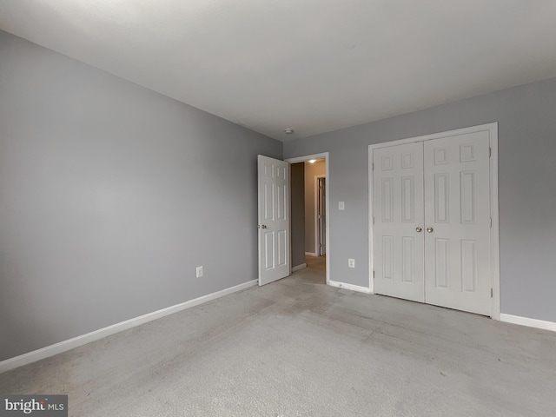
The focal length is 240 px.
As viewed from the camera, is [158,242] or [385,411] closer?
[385,411]

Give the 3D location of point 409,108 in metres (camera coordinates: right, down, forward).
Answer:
(1.58, -1.21, 2.92)

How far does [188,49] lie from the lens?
1869 mm

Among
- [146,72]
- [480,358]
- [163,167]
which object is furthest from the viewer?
[163,167]

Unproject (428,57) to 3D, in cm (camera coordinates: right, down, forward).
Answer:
(121, -121, 196)

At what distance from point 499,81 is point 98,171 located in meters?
3.83

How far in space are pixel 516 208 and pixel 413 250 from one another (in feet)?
3.49

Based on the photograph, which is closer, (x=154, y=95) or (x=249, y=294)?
(x=154, y=95)

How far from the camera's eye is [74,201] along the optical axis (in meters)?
2.02

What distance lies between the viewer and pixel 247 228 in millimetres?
3609

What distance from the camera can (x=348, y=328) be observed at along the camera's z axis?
91.0 inches

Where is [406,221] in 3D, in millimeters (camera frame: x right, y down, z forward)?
(1625, 160, 3076)

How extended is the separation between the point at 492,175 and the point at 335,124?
6.19 feet

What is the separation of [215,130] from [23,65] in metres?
1.75

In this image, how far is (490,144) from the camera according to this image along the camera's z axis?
8.34 feet

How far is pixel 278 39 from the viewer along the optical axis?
5.77 ft

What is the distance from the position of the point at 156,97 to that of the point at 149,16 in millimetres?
1121

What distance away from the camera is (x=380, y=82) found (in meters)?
2.34

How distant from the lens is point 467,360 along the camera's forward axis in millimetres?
1814

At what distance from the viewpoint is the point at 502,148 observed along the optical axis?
2.48 metres

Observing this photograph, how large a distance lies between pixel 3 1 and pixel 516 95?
4.12 m

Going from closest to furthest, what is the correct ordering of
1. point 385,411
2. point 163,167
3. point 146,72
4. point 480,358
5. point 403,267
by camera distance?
point 385,411, point 480,358, point 146,72, point 163,167, point 403,267

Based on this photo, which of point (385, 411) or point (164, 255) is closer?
point (385, 411)
